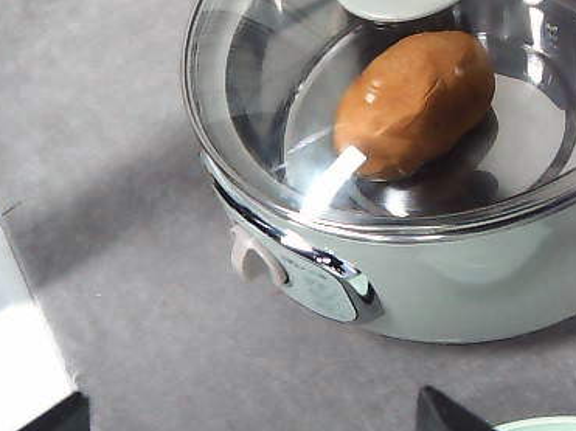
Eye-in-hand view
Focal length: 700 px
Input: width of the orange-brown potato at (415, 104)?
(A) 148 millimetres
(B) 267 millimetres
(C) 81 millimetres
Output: C
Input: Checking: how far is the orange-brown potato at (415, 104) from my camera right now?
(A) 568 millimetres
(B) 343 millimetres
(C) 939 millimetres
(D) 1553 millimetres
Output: B
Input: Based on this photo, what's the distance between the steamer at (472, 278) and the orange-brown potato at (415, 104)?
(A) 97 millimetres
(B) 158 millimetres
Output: A
